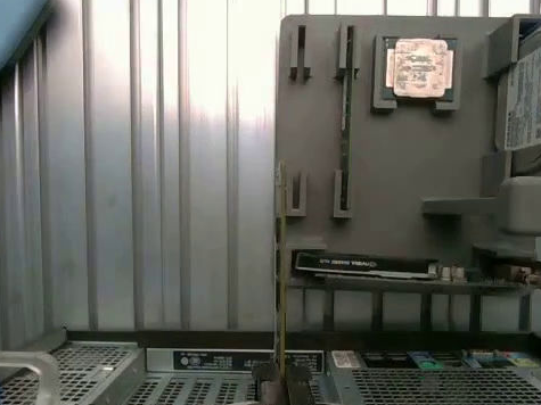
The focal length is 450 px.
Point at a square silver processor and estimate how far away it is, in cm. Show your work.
Pixel: (418, 63)
Edge pixels: (387, 68), (452, 68)
Span in pixels = 452 - 387 = 65 px
Physical span: about 4.8 cm
Distance = focal length * physical span / span in pixels = 450 * 4.8 / 65 = 33.2 cm
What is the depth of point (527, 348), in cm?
34.6
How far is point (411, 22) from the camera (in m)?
0.346
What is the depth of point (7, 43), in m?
0.333
